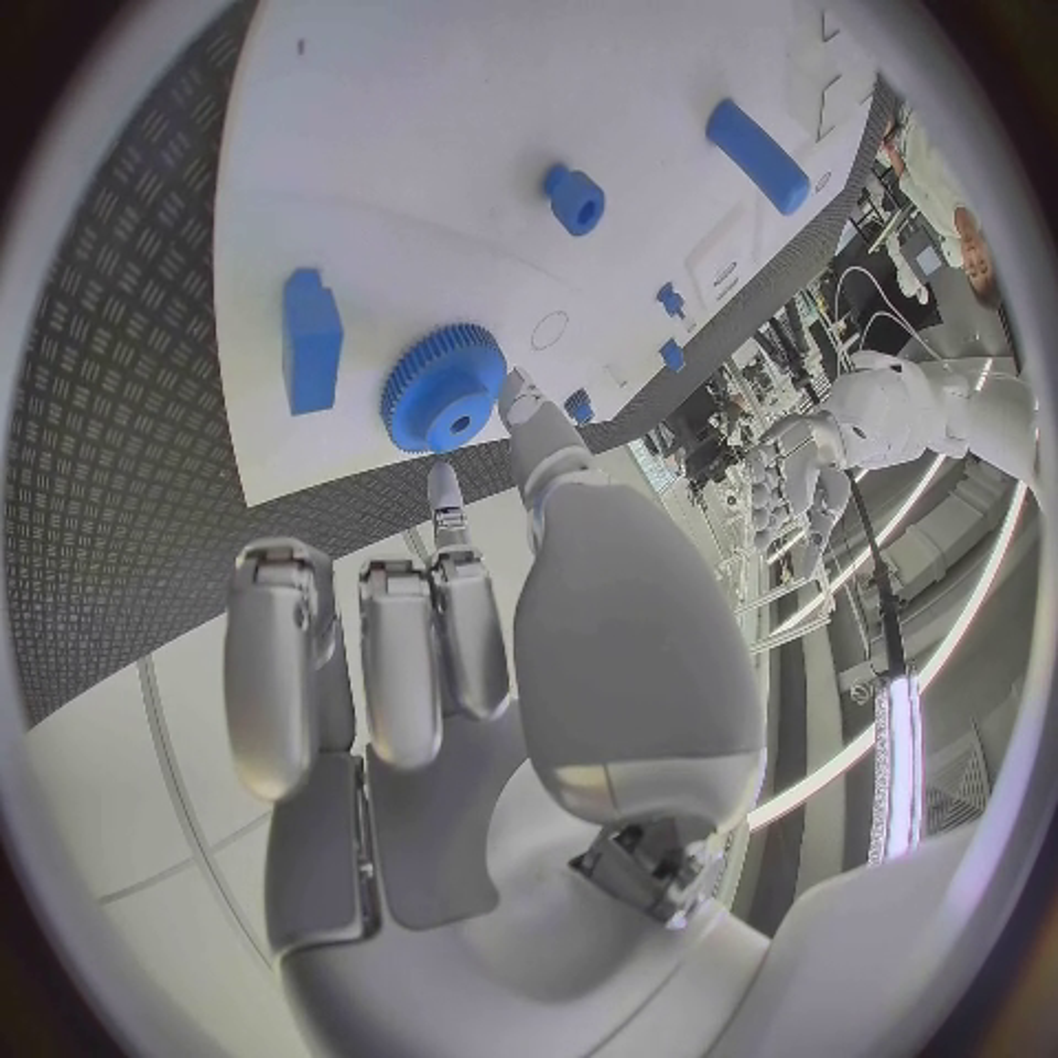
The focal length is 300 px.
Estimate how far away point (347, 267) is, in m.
0.07
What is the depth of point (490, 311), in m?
0.11
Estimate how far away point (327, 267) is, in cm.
6.0
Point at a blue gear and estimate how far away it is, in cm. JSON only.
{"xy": [441, 391], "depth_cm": 11.2}
